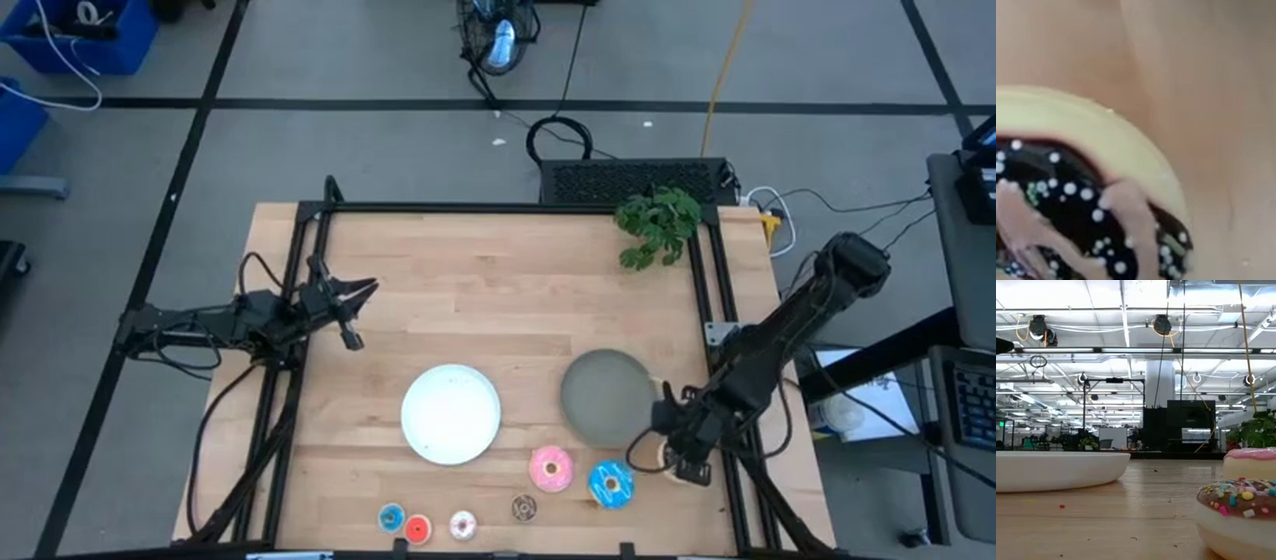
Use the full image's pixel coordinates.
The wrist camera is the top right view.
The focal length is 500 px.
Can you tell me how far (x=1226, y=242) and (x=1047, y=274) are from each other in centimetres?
6.7

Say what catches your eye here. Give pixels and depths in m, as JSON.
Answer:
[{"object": "chocolate-sprinkled donut", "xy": [1001, 219], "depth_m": 0.077}]

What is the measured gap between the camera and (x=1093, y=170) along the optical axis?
3.01 inches

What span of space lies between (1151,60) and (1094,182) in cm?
5.6

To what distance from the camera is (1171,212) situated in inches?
3.26

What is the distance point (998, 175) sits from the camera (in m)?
0.075

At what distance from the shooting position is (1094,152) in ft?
0.259

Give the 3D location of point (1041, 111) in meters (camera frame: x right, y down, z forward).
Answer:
(-0.016, -0.005, 0.081)

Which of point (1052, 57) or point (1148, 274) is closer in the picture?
point (1148, 274)

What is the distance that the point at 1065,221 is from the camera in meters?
0.075

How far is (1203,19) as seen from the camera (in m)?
0.120

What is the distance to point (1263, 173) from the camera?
0.415 feet

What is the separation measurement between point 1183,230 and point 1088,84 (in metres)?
0.057

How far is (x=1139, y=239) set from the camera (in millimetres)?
77

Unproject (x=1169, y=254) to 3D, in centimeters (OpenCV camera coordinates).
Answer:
(0.5, 1.8, 8.0)

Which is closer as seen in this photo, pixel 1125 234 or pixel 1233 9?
pixel 1125 234
